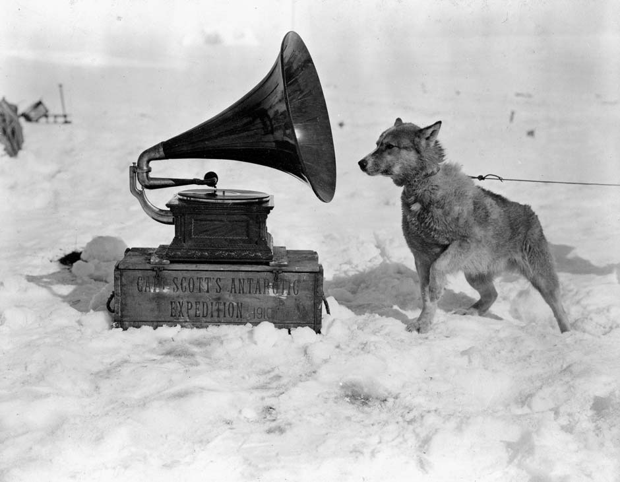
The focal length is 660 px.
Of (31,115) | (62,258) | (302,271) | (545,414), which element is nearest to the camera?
(545,414)

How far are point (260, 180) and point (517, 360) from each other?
5.13 metres

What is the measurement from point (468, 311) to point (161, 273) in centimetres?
234

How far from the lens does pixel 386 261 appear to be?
19.8 ft

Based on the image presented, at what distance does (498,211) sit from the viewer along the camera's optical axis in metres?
4.59

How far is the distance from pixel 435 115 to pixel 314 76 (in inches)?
276

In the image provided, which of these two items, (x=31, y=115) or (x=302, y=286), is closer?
(x=302, y=286)

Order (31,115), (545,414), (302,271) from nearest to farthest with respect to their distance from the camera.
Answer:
(545,414), (302,271), (31,115)

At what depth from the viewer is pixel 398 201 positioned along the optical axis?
8.04 metres

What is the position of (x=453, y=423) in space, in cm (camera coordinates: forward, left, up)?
(319, -70, -89)

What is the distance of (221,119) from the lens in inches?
172

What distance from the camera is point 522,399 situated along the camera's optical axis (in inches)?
137

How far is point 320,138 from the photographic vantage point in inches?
184

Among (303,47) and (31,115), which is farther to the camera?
(31,115)

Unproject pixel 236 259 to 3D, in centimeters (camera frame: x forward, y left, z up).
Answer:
(439, 49, -13)

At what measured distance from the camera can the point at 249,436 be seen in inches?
123

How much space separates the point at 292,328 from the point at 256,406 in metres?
1.04

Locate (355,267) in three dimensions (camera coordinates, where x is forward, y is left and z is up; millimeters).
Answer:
(5977, -417, -243)

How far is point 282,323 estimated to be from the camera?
4.41 m

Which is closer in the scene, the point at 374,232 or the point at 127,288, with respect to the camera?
the point at 127,288

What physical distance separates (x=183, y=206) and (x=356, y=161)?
5355mm

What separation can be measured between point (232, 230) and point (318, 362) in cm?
107

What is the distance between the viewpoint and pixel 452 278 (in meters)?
5.82
